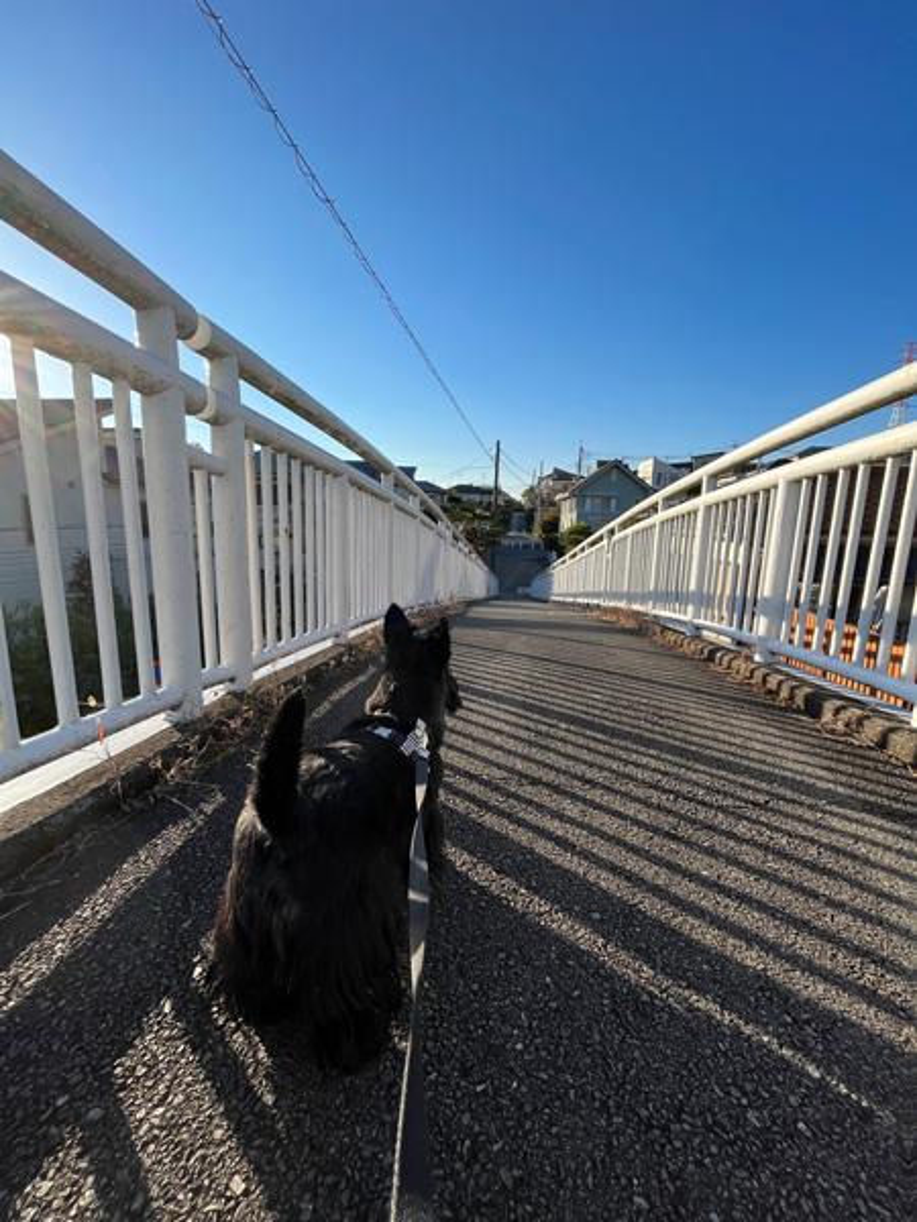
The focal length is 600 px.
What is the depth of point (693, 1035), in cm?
70.8
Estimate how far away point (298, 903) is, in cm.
69.6
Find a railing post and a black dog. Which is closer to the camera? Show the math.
Railing post: pixel (170, 518), depth ≈ 126.5 cm
Black dog: pixel (337, 858), depth ≈ 72.2 cm
Compare the depths: 72.2 < 126.5
Answer: black dog
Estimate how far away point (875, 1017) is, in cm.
73.4
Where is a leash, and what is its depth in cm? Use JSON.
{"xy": [412, 1084], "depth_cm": 58.1}
